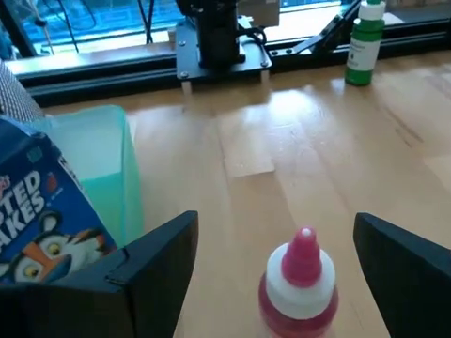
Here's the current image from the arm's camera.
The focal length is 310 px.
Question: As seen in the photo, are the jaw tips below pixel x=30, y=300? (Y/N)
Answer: N

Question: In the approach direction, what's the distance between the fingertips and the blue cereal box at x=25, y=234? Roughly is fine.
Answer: 4 cm

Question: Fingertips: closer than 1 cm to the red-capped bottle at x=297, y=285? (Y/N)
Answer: N

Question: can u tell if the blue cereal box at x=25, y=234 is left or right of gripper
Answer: Left

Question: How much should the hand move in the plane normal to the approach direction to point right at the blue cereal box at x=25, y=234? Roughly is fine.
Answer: Left 12 cm; down 3 cm

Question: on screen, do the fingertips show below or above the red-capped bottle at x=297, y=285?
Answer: Above

